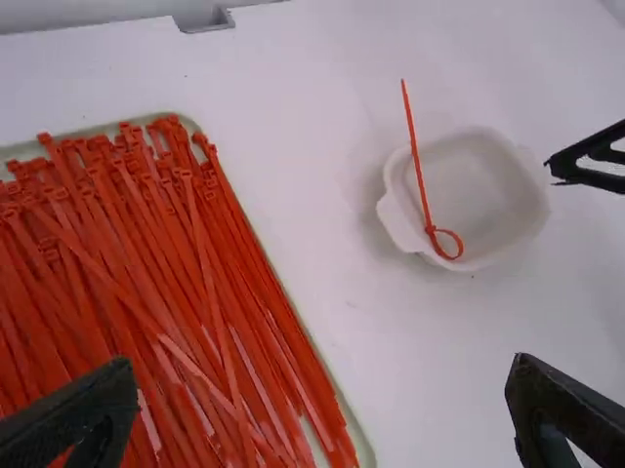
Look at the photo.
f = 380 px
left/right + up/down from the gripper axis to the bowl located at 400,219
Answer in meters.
You'd move 0.073 metres right and 0.067 metres down.
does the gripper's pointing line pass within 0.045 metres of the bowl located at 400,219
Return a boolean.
false
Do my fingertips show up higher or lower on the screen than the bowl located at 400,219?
The fingertips are lower in the picture.
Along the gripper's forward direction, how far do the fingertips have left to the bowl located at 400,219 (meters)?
The bowl located at 400,219: 0.252 metres.
